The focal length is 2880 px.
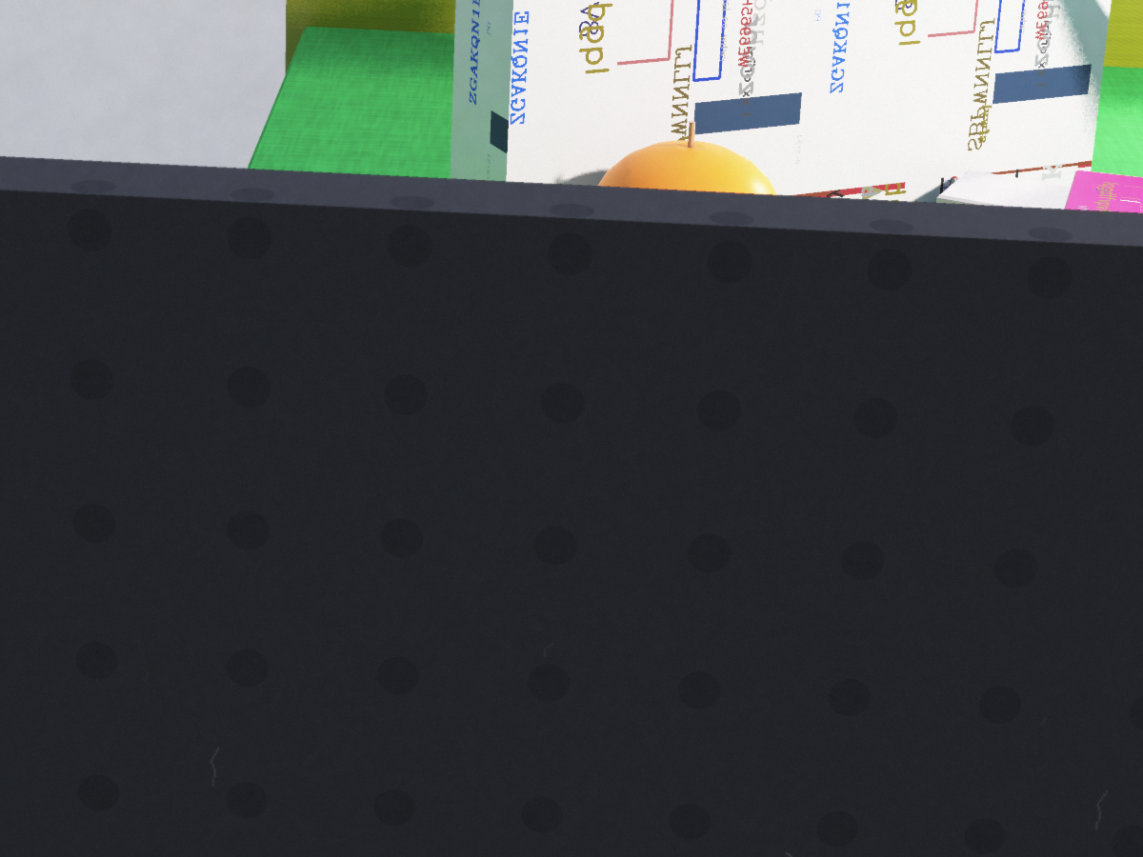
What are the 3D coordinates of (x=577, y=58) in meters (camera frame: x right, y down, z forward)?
(0.002, -0.148, 1.152)

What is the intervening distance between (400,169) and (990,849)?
0.830 metres

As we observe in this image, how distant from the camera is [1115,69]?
5.180 ft

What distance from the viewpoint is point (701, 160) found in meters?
1.125

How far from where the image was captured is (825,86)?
1.213m

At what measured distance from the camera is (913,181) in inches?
49.31

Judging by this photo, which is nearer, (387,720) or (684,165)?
(387,720)

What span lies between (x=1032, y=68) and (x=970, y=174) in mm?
57

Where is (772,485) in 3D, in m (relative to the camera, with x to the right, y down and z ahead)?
(0.037, 0.010, 0.528)

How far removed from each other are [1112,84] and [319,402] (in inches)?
43.16

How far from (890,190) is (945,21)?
0.076 meters

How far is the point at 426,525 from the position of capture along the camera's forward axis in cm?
53.2

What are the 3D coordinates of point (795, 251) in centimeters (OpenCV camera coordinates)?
(4.0, -3.1, 51.1)

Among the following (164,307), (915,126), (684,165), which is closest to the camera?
(164,307)

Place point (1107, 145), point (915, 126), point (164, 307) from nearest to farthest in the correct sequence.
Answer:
1. point (164, 307)
2. point (915, 126)
3. point (1107, 145)

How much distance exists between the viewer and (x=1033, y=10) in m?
1.250

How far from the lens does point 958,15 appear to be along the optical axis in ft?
4.041

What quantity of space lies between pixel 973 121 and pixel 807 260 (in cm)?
76.4

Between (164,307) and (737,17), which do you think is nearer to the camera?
(164,307)

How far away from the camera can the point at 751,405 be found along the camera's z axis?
522 mm

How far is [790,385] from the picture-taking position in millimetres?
520

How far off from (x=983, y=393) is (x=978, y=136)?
75.7 centimetres
